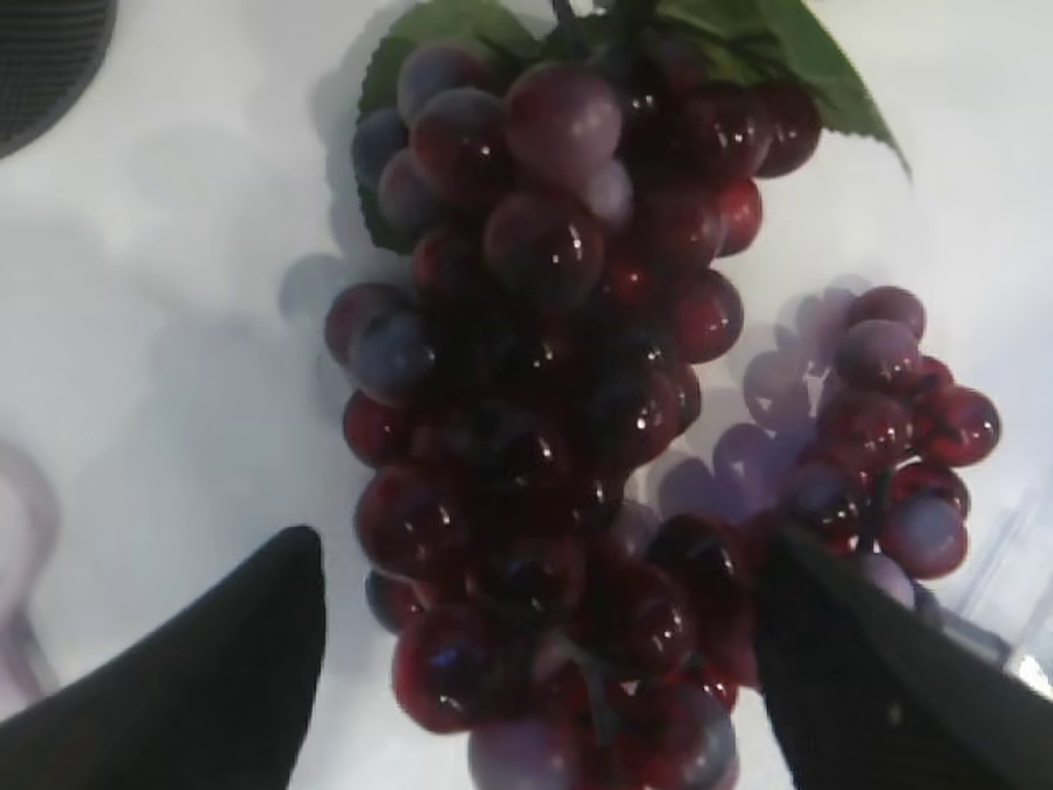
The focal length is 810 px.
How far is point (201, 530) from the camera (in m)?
0.157
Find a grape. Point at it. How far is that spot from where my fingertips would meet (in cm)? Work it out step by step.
Where the fingertips would meet: at (542, 581), depth ~ 12.0 cm
Grape: at (382, 135), depth ~ 15.6 cm
Forward = object depth - fingertip depth = 15.6 - 12.0 = 3.6 cm
Right of the fingertips ~ -3.0 cm
Down from the fingertips ~ -7.6 cm
Distance = sqrt(forward**2 + right**2 + down**2) = sqrt(3.6**2 + (-3.0)**2 + (-7.6)**2) = 8.9 cm
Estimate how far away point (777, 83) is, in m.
0.150
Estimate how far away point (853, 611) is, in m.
0.092
